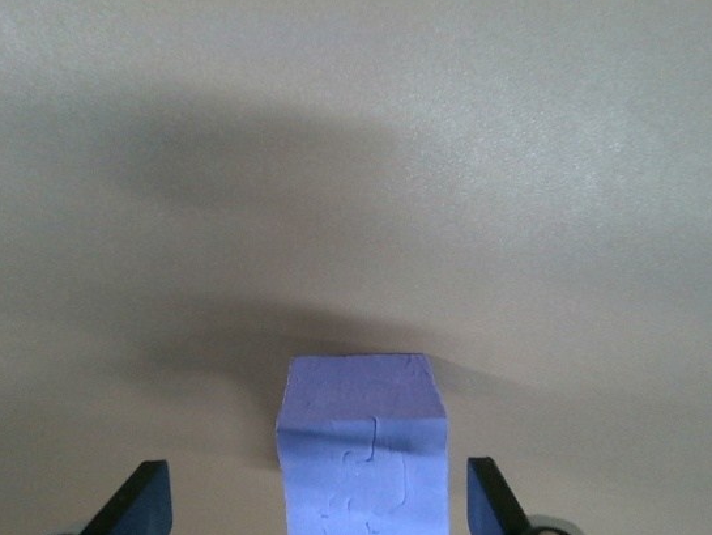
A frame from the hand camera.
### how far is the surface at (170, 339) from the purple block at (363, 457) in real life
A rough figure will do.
~108 millimetres

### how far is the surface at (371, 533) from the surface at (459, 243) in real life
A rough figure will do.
~120 millimetres

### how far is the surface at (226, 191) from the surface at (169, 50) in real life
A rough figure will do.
~59 millimetres

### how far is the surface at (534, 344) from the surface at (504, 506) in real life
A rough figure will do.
~120 millimetres

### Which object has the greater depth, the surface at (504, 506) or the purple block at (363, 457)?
the purple block at (363, 457)

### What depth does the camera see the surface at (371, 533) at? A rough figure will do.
~186 millimetres

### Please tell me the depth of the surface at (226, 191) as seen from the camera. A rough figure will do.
~215 millimetres

